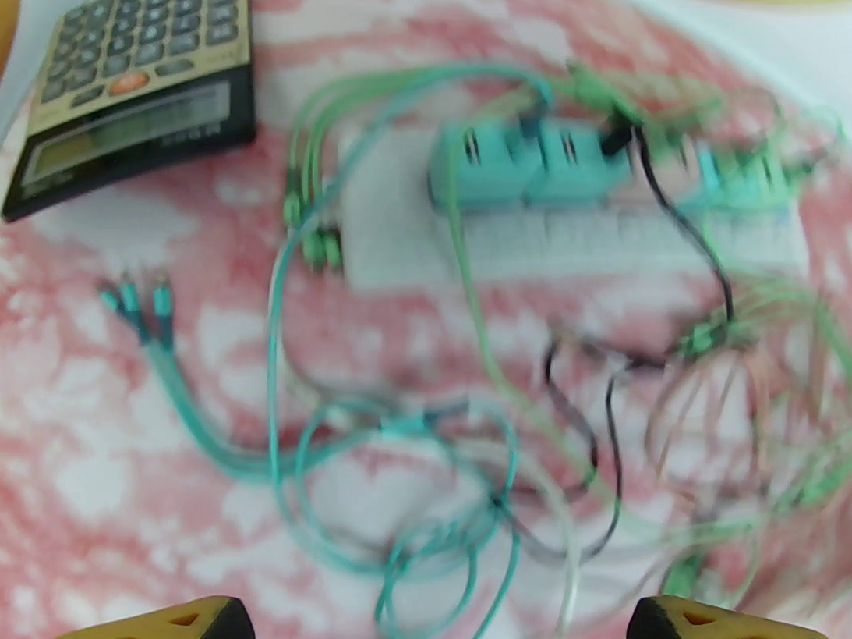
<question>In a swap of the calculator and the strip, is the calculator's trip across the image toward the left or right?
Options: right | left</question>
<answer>right</answer>
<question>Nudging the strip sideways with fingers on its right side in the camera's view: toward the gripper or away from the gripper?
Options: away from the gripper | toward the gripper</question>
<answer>toward the gripper</answer>
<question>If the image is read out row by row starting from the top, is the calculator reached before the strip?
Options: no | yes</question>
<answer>yes</answer>
